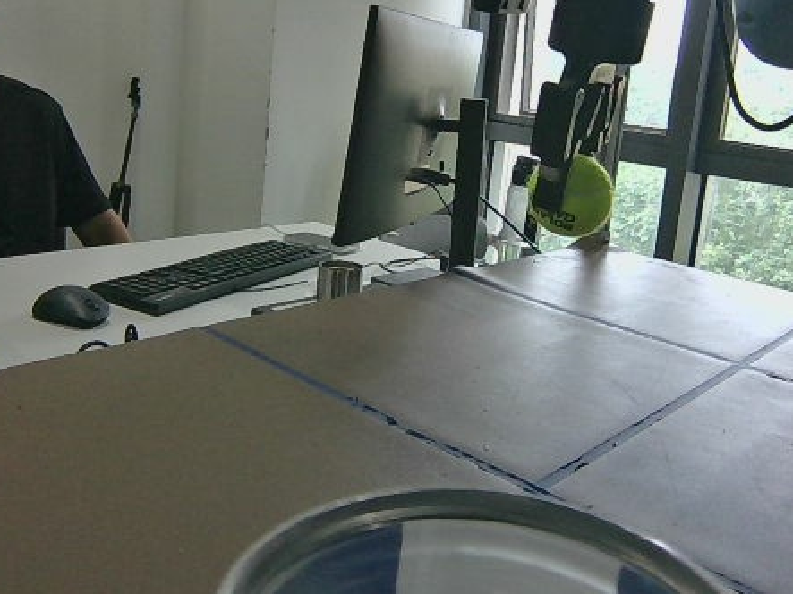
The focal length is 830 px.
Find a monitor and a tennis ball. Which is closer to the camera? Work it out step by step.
Monitor: pixel (417, 61), depth ≈ 119.8 cm
Tennis ball: pixel (589, 195), depth ≈ 58.1 cm
Depths: 58.1 < 119.8
Closer: tennis ball
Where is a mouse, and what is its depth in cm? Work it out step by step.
Pixel: (63, 305)
Endpoints: (38, 299), (108, 313)
Apparent size = sqrt((108 - 38)^2 + (313 - 299)^2) = 71 px
True size ≈ 9.2 cm
Distance from the camera = focal length * true size / apparent size = 830 * 9.2 / 71 = 107.5 cm
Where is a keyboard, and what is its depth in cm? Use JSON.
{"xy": [170, 287], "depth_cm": 124.6}
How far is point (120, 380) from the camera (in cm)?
69.5
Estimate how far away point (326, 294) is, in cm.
103.8
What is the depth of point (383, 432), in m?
0.644
